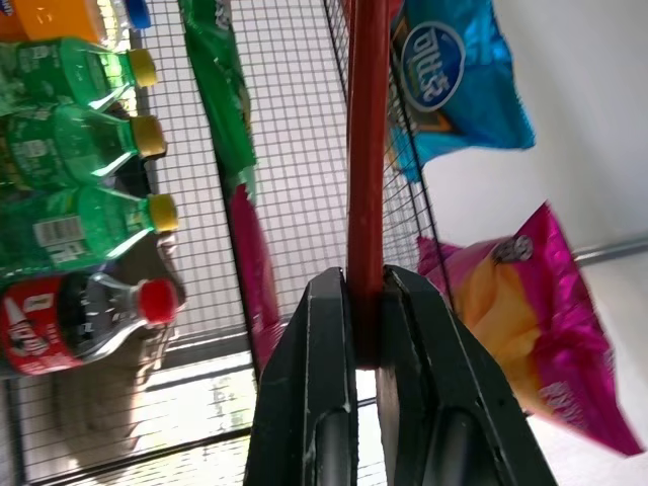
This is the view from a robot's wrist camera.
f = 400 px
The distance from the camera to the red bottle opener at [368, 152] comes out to 82 mm.
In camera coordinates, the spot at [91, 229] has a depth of 265 mm.
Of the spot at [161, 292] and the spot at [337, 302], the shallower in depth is the spot at [337, 302].
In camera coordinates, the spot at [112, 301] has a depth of 242 mm.
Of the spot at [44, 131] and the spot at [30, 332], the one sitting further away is the spot at [44, 131].
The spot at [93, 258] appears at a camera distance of 277 mm.
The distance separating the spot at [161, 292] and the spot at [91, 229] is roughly 70 mm.
